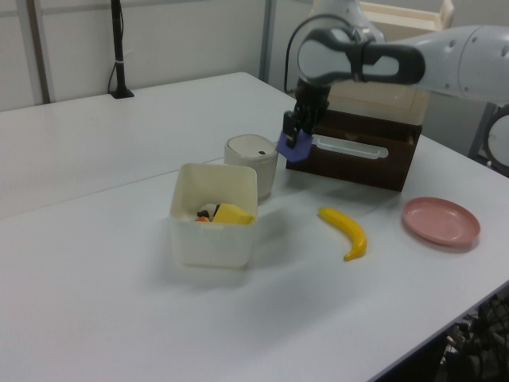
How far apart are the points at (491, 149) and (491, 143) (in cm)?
0.8
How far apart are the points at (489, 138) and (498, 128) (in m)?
0.020
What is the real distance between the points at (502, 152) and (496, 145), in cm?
1.2
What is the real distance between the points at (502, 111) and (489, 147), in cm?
4.9
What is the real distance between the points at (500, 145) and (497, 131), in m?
0.018
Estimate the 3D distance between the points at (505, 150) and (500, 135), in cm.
1.9
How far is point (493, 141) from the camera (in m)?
0.638
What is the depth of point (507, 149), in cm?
62.0
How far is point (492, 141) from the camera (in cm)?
63.9
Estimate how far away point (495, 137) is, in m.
0.634
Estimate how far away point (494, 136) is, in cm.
63.6
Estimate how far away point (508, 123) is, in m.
0.618
